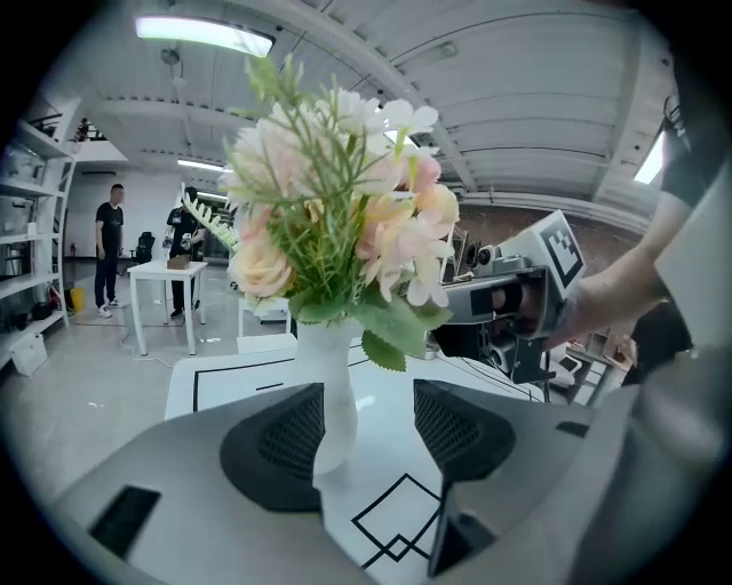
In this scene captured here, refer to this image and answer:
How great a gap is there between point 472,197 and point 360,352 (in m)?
2.971

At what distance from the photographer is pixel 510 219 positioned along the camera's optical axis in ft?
7.024

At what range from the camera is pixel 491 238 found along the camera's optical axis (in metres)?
2.377

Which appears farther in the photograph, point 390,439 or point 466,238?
point 466,238

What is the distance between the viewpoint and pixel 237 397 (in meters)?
0.239

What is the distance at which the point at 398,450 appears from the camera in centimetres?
22.8

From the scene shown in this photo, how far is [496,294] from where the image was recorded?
0.370 feet

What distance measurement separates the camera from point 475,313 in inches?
4.58

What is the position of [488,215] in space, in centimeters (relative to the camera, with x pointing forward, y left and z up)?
(238.4, -200.8, 133.2)

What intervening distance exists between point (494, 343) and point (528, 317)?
41mm

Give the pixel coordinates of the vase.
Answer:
(329, 393)

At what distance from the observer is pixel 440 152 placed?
6.252 feet

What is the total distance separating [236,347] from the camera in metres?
1.504

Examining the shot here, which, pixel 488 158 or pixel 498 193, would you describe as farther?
pixel 498 193

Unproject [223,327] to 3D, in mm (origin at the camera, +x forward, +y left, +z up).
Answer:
(1761, 1803, -405)

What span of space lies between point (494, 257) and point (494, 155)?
275.5 cm

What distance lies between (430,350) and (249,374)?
522 mm

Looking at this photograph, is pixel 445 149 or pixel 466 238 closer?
pixel 445 149
